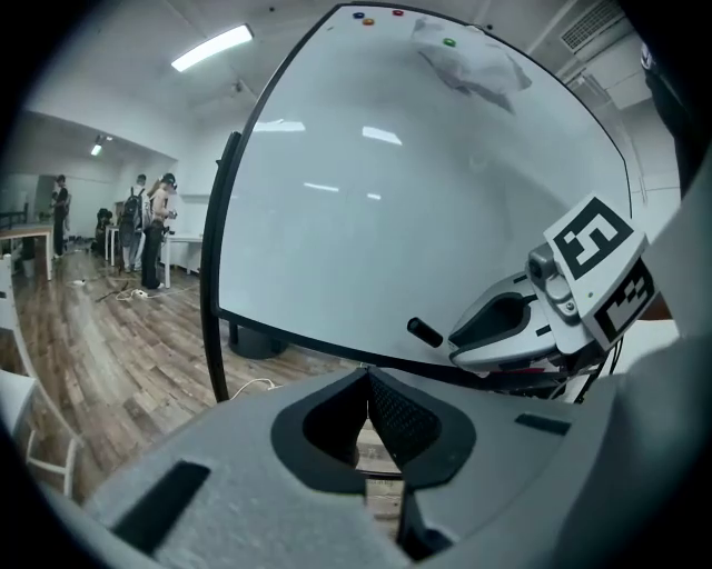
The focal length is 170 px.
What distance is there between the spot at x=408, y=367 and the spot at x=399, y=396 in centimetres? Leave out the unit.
20.6

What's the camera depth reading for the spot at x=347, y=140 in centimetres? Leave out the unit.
20.0

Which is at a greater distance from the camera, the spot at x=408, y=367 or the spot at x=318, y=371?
spot at x=318, y=371

